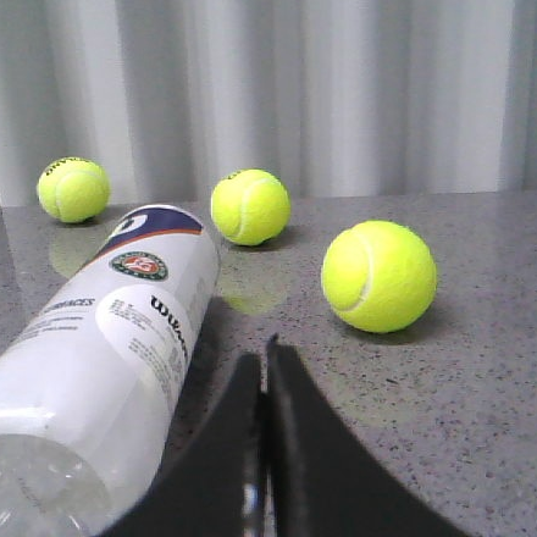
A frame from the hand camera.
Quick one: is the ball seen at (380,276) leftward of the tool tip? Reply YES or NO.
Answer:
NO.
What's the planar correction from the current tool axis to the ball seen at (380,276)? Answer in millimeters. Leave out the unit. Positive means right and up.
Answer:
(63, -68)
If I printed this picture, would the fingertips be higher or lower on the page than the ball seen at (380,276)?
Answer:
Lower.
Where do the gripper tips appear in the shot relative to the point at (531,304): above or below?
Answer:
Below.
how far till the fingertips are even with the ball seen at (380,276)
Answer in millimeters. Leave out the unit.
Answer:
201
